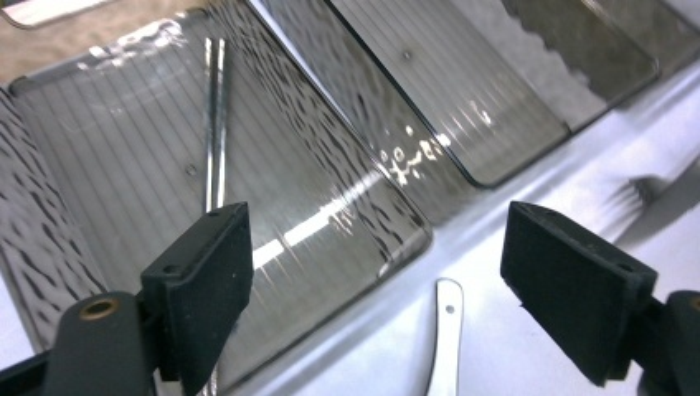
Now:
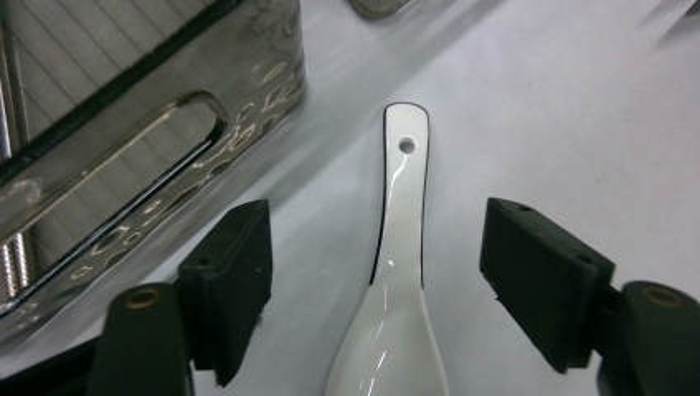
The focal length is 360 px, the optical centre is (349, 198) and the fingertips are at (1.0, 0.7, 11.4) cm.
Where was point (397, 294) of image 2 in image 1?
out of view
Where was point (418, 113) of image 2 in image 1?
[456, 287]
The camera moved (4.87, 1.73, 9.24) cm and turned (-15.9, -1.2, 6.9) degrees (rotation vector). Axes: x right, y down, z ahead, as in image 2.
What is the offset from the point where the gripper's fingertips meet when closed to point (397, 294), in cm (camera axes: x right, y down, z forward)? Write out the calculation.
Same point in image 1: out of view, so can't triangulate
Depth ≈ 13.1 cm
Right of the camera = (x - centre x) × depth / focal length = (397 - 349) × 13.1 / 360 = 1.7 cm
Down from the camera = (y - centre y) × depth / focal length = (294 - 198) × 13.1 / 360 = 3.5 cm
From the fingertips = (right, down, depth) - fingertips = (1.7, 3.5, 13.1) - (1.0, 0.7, 11.4) = (0.7, 2.8, 1.7) cm
Between the fingers? no
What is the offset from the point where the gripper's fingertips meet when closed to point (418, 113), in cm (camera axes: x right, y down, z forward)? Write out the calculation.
Same point in image 1: (456, 287)
Lens distortion: small
Corrected for the turn = (456, 287) rotated by (15.9, 1.2, -6.9) degrees = (465, 172)
Parallax in y = 172 - 113 = 59 px
Pixels from centre = 172 - 198 = -26 px
Depth = (focal length × move down - pixels from centre × move ahead) / parallax = (360 × 1.73 - (-26) × 9.24) / 59 = (622.8 - (-240.24)) / 59 = 863.04 / 59 = 14.6 cm
Right of the camera = (x - centre x) × depth / focal length = (418 - 349) × 14.6 / 360 = 2.8 cm
Down from the camera = (y - centre y) × depth / focal length = (113 - 198) × 14.6 / 360 = -3.4 cm
From the fingertips = (right, down, depth) - fingertips = (2.8, -3.4, 14.6) - (1.0, 0.7, 11.4) = (1.8, -4.1, 3.2) cm
Between the fingers? no
